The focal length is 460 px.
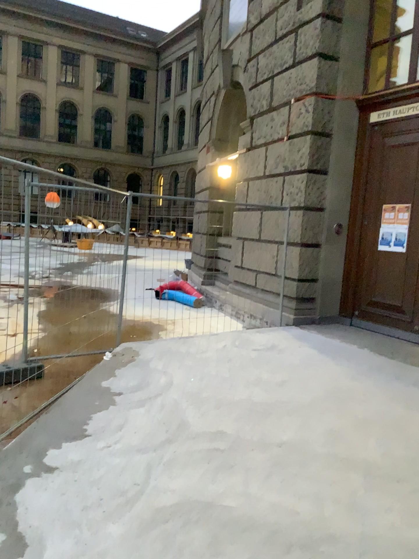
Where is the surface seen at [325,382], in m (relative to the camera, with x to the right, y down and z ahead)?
(1.06, 0.99, 4.22)

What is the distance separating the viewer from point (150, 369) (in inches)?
172

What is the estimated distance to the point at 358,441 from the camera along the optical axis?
125 inches

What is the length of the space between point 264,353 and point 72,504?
9.66ft

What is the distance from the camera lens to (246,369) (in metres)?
4.49

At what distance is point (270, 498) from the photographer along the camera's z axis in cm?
248

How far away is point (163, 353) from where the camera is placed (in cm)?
484

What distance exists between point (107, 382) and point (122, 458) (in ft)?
4.11

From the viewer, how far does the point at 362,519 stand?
2.36 metres

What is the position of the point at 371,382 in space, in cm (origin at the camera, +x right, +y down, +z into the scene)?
(149, 100, 426)

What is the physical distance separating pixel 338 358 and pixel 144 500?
3.02m

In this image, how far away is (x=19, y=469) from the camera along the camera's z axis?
263cm

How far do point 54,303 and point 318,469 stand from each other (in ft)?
7.67

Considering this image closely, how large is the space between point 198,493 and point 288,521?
49 centimetres

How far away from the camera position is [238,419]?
3414 millimetres

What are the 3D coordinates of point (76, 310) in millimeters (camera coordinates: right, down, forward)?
(-1173, 325, 4109)

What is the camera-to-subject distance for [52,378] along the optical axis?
395 cm
